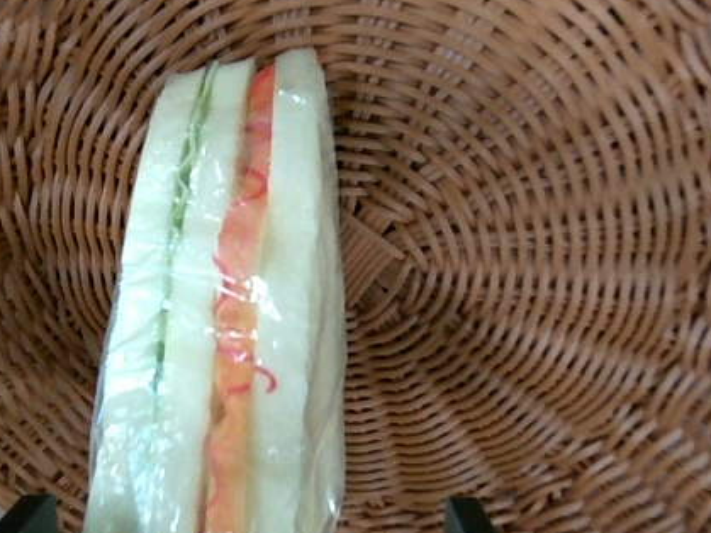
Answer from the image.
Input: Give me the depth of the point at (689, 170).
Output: 7.8 inches
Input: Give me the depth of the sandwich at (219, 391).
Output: 5.6 inches
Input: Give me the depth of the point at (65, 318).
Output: 9.2 inches
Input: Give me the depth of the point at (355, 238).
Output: 8.5 inches
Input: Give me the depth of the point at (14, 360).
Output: 8.8 inches
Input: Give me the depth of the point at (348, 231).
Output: 8.5 inches
